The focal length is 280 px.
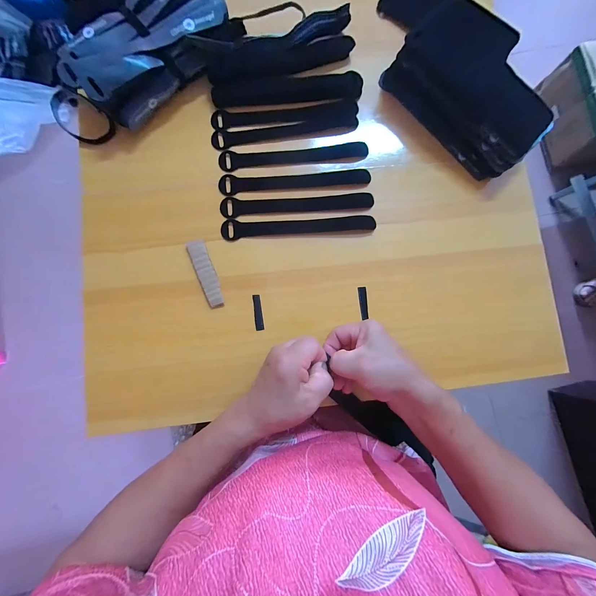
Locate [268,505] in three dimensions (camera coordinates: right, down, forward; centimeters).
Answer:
(-2.1, 15.0, 19.9)

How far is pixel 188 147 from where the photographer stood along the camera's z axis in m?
0.39

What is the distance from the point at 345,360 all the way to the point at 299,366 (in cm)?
4.6

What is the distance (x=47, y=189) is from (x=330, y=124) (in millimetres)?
1001

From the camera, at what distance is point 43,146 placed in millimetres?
865

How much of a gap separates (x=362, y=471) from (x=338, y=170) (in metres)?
0.35

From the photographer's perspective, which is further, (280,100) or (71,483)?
(71,483)

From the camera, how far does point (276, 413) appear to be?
0.825ft

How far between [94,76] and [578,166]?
1.29 m

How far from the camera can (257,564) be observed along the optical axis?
16.8 cm

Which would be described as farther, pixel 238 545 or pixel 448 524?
pixel 448 524

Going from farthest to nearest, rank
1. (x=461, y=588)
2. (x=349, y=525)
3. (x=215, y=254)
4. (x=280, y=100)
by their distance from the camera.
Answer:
(x=280, y=100)
(x=215, y=254)
(x=349, y=525)
(x=461, y=588)

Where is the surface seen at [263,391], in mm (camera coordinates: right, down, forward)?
(-33, 90, 263)

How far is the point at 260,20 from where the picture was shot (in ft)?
1.15

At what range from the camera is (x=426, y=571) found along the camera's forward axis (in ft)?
0.57

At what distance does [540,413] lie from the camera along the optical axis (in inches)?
31.09

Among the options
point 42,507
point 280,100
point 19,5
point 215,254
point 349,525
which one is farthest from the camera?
point 42,507

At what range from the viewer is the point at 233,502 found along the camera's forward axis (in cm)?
20.5

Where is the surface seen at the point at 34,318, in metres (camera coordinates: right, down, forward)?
(-0.851, 0.067, 0.887)

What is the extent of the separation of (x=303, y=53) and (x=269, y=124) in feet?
0.36

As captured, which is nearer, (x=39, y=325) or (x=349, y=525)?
(x=349, y=525)

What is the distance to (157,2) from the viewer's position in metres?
0.33

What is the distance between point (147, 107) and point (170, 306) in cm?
25.2
